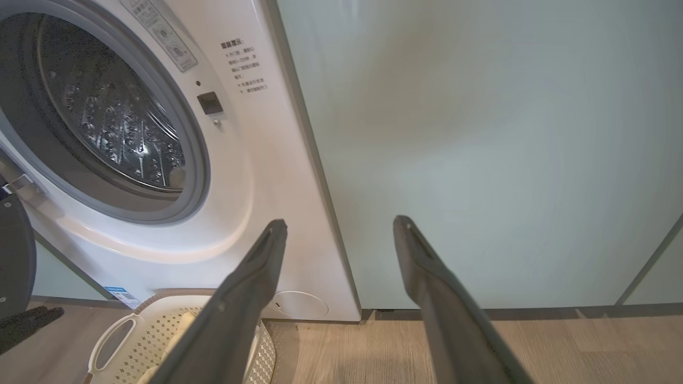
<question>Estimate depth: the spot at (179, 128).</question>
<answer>0.314 metres</answer>
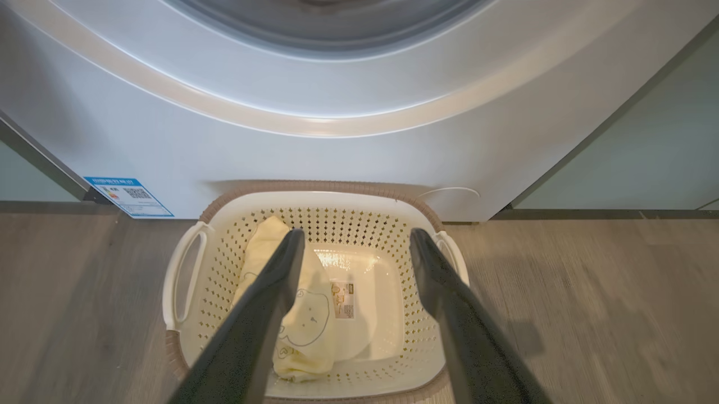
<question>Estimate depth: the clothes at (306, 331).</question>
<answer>0.333 metres</answer>
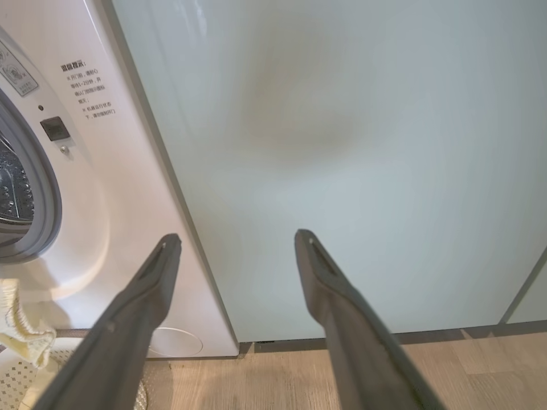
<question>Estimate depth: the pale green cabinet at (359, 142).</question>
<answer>0.271 metres</answer>
